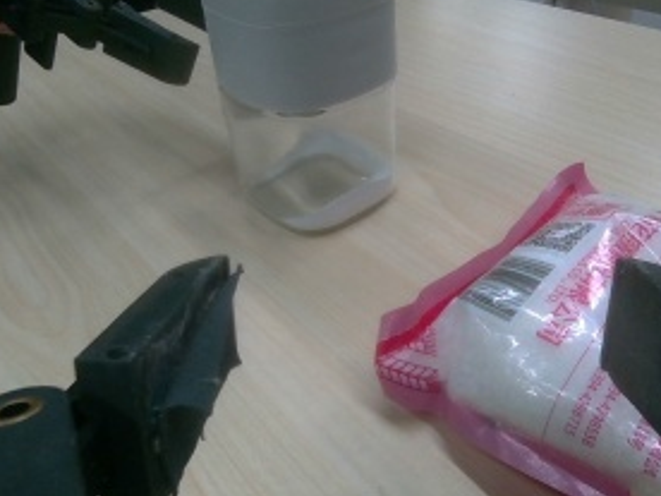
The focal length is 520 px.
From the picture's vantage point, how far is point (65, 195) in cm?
30.9

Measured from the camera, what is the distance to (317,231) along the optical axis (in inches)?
10.44

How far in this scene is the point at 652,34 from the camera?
44.3 centimetres

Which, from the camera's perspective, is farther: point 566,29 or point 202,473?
point 566,29

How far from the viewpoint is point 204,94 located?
1.315 ft

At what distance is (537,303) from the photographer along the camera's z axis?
0.522 ft

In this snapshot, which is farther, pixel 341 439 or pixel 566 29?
pixel 566 29

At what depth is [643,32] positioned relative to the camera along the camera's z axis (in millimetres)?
448

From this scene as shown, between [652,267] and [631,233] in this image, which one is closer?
[652,267]

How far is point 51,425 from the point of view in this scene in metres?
0.061

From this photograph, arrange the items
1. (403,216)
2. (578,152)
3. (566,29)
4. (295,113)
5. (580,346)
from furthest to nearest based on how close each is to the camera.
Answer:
(566,29) → (578,152) → (403,216) → (295,113) → (580,346)

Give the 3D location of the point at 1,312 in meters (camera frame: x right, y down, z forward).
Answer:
(-0.145, 0.029, 0.240)

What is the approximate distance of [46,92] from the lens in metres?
0.425

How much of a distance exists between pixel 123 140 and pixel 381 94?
19.7cm

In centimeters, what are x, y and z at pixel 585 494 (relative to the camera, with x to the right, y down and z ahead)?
(7.1, 6.9, 13.9)

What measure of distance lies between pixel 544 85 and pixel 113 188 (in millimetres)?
306

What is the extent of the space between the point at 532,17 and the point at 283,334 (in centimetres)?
43.7

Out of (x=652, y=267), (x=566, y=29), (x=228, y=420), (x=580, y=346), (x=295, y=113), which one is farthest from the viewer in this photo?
(x=566, y=29)

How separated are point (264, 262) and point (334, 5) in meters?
0.117

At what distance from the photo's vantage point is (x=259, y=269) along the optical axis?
24.7 cm

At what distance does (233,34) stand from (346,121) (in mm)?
58

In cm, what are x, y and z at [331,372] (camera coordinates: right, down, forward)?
(0.1, 4.7, 19.9)

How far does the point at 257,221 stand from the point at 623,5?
5.230 ft
